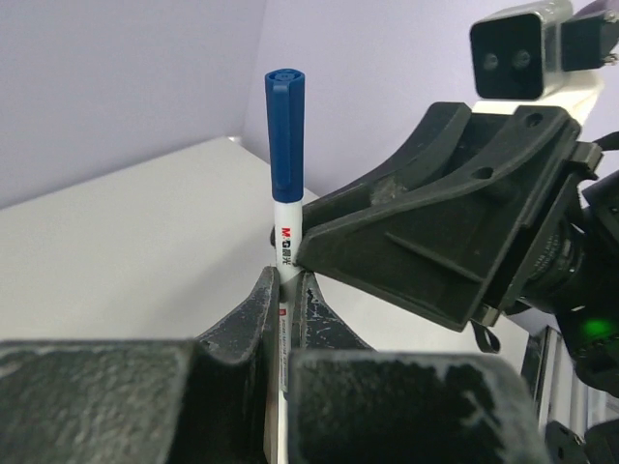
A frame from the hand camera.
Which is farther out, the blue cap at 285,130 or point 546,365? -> point 546,365
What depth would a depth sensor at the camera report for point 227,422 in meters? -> ~0.052 meters
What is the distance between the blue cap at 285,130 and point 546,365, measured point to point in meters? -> ~0.633 meters
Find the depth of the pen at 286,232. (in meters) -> ~0.133 meters
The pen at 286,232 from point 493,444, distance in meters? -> ~0.107 meters
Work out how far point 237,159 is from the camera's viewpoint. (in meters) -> ~0.769 meters
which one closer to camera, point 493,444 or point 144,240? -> point 493,444
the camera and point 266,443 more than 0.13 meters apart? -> nope
